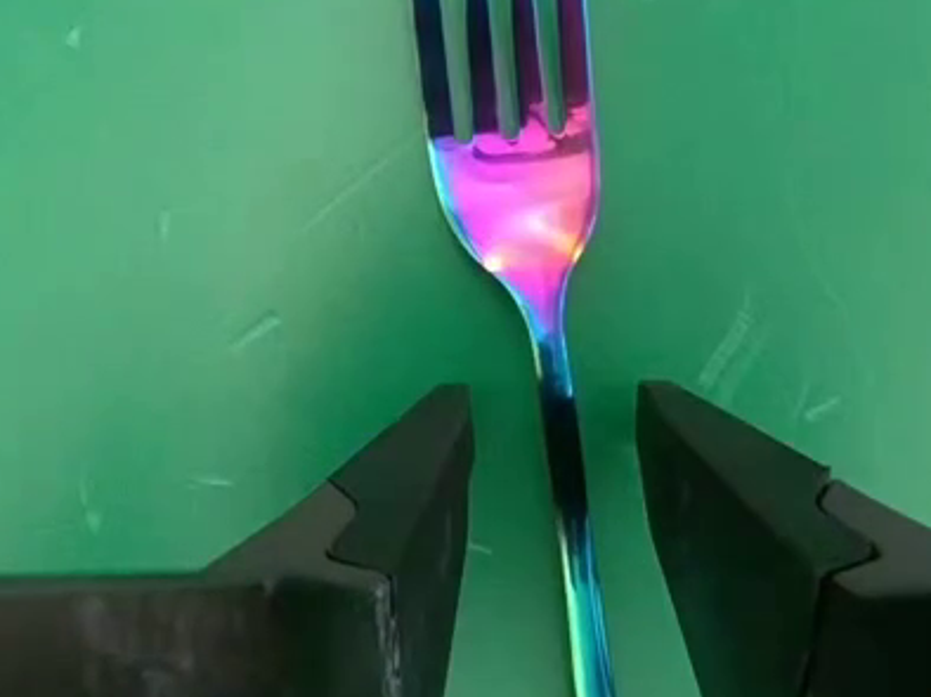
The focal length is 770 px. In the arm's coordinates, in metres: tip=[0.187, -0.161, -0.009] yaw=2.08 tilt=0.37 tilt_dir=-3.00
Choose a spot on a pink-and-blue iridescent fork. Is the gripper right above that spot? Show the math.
Pink-and-blue iridescent fork: pixel (521, 211)
Going straight down, the gripper lands at: (545, 419)
Gap right in the picture ≈ -0.005 m
Gap up in the picture ≈ 0.030 m
Picture right, in the arm's axes = (cos(yaw), sin(yaw)) = (cos(2.08), sin(2.08)) = (-0.487, 0.873)
Picture up, in the arm's axes = (-sin(yaw), cos(yaw)) = (-0.873, -0.487)
Move = gap right × picture right + gap up × picture up = -0.005 × (-0.487, 0.873) + 0.030 × (-0.873, -0.487) = (-0.024, -0.019) m
Target = tip + move = (0.187, -0.161) + (-0.024, -0.019) = (0.163, -0.180) m
Length of the move = √((-0.024)² + (-0.019)²) = 0.031 m
Lined up (within 0.02 m)? 0.031 ≥ 0.02, so no
